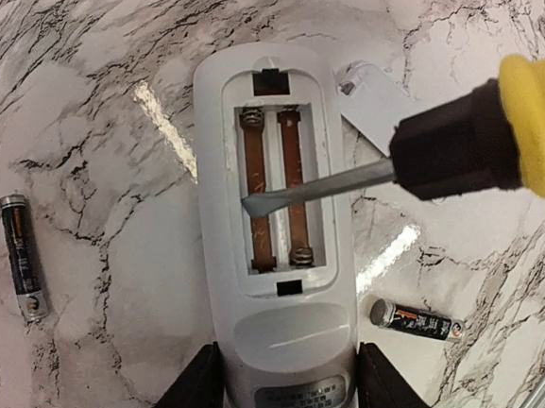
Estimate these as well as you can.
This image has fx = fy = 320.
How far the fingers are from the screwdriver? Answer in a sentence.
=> The Euclidean distance from the gripper fingertips to the screwdriver is 3.6 inches.
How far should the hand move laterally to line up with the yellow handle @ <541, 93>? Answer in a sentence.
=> For the fingers to line up with the yellow handle, the hand should shift 1.1 inches to the right.
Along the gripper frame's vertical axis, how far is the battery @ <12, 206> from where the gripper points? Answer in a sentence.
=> Viewed through the wrist-mounted camera, the battery @ <12, 206> is displaced vertically from the gripper's boresight by 1.9 inches up.
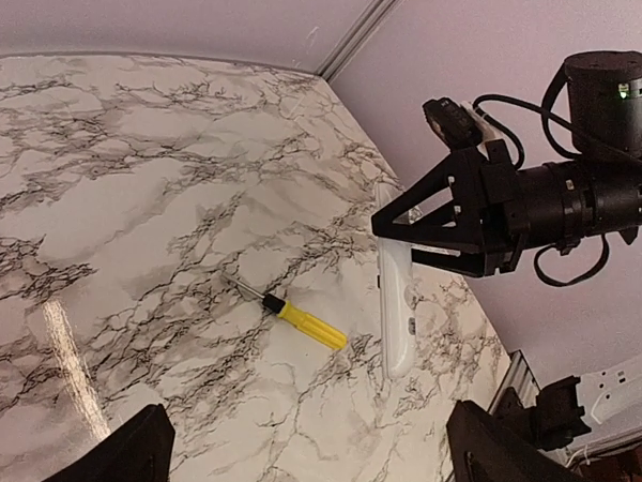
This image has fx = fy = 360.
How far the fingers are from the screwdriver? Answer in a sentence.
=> The Euclidean distance from the gripper fingertips to the screwdriver is 10.3 inches.
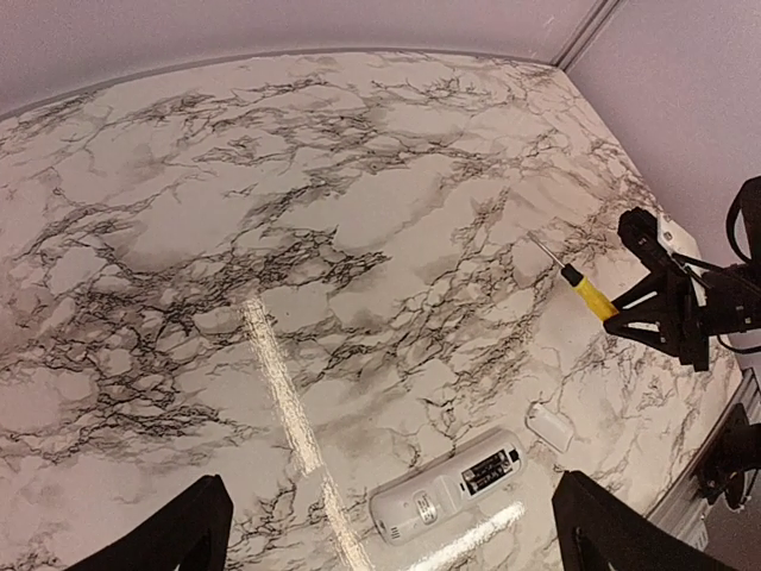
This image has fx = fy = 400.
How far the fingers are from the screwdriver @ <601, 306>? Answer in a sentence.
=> The Euclidean distance from the gripper fingertips to the screwdriver is 12.6 inches.
